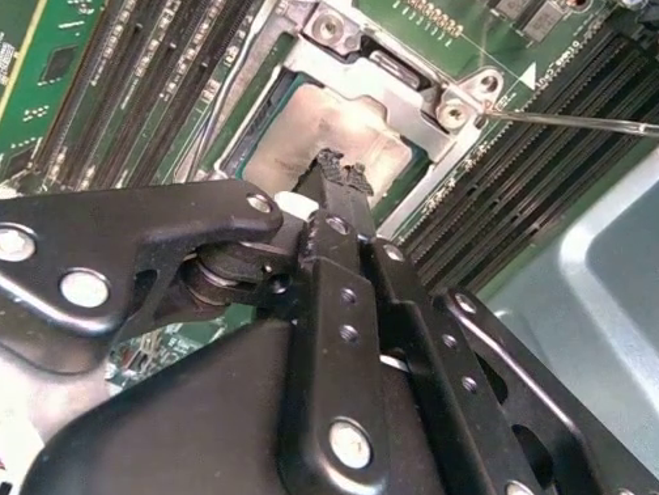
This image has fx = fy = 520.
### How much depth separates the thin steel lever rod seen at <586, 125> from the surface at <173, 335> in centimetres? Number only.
8.6

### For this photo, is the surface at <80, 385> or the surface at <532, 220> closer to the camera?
surface at <80, 385>

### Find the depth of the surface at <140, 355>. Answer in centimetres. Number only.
20.5

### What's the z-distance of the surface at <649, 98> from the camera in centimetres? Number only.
16.4

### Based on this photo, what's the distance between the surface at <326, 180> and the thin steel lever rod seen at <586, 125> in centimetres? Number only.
6.6

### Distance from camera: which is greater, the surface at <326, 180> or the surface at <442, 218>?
surface at <442, 218>

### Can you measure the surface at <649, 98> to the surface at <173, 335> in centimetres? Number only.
19.0

